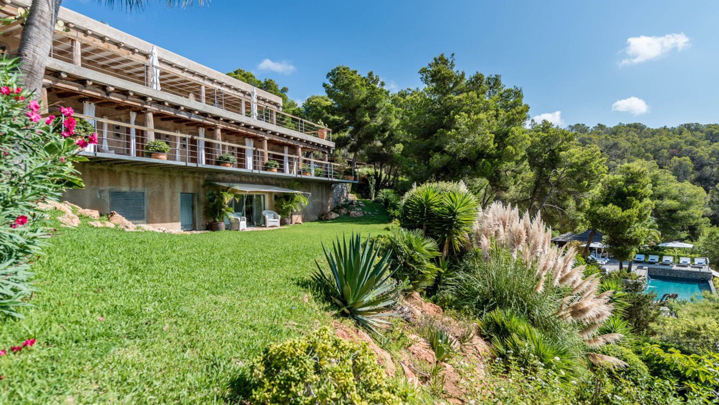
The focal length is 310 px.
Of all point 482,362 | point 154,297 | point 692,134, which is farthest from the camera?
point 692,134

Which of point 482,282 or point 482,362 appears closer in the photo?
point 482,362

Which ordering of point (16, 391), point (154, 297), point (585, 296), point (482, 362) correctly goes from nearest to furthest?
point (16, 391), point (154, 297), point (482, 362), point (585, 296)

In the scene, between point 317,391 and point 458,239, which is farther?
point 458,239

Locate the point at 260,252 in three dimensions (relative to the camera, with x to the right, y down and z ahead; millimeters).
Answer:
(-2670, 1331, 8249)

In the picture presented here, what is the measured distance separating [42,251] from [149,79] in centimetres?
1536

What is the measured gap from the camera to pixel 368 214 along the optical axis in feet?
85.5

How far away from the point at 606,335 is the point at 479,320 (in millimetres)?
2465

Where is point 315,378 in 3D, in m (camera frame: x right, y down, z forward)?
(-0.35, 1.39, 2.41)

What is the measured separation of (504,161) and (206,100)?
69.5 ft

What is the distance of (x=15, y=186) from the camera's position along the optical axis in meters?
2.70

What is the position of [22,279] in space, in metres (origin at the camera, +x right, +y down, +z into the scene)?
(-3.13, 0.71, 2.79)

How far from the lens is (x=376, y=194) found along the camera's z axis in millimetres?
33756

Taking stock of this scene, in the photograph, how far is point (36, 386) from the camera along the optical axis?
85.4 inches

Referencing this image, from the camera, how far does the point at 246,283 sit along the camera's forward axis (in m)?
5.39

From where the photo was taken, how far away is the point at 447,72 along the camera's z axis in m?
23.8

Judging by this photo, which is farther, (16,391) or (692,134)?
(692,134)

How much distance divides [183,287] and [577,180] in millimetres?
27373

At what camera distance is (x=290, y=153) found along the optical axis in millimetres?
24677

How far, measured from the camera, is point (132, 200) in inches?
515

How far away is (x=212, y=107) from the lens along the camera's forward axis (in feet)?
53.6

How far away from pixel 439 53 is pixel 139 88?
2086cm

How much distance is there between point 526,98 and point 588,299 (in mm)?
26429
